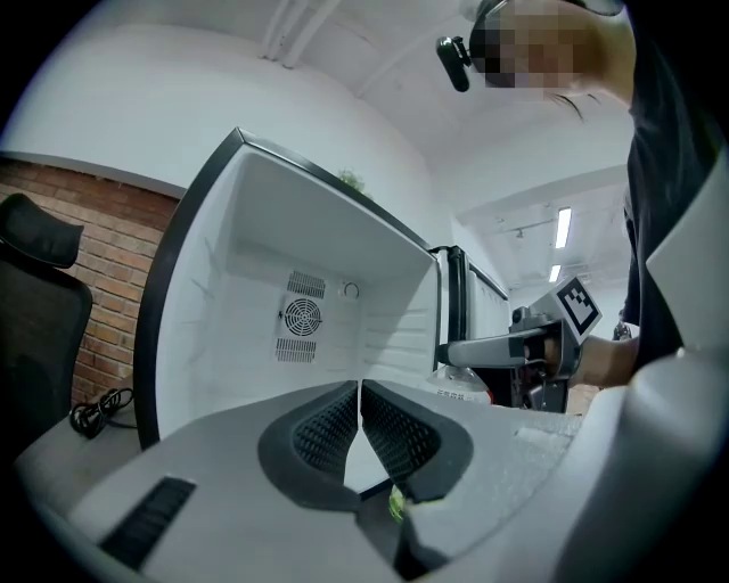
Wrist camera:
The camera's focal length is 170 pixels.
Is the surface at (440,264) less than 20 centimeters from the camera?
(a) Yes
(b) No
b
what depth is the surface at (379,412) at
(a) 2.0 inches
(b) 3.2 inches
b
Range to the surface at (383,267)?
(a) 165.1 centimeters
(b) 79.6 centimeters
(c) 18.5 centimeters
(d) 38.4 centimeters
d
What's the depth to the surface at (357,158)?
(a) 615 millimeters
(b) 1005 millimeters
b
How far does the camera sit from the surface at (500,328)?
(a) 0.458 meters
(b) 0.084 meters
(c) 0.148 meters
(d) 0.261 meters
a
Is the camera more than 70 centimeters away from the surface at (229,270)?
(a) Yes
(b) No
b
